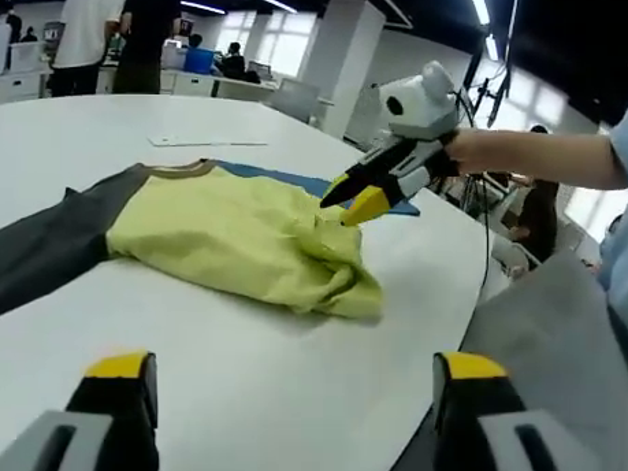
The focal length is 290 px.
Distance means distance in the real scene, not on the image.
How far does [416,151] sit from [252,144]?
45.5cm

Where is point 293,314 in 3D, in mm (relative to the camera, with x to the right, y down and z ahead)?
(-18, 71, 252)

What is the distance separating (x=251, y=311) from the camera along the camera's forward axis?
0.237m

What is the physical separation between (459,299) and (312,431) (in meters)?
0.300

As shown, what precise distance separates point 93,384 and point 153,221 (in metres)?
0.235

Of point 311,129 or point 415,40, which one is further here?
point 415,40

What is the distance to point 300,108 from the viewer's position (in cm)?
291.7

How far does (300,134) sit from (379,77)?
483.0 cm

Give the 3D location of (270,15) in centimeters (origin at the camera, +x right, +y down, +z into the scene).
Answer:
(-88.9, -502.0, 513.1)

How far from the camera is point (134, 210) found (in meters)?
0.279

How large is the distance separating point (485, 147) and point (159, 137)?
570 millimetres

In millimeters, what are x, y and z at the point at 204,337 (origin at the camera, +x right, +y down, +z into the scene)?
(-82, 77, 197)

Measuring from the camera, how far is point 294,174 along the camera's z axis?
555 millimetres

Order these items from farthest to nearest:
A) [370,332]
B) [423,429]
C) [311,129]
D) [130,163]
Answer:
[311,129], [130,163], [370,332], [423,429]

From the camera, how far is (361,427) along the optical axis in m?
0.176

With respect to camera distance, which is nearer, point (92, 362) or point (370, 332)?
point (92, 362)

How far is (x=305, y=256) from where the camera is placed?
0.935 ft

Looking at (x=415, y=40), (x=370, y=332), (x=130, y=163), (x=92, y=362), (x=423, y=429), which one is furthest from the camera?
(x=415, y=40)

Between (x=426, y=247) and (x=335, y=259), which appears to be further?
(x=426, y=247)

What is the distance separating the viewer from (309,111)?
2.947m

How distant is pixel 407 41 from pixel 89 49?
16.748ft

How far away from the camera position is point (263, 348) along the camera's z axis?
0.210 metres

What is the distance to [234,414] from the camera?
0.156 m
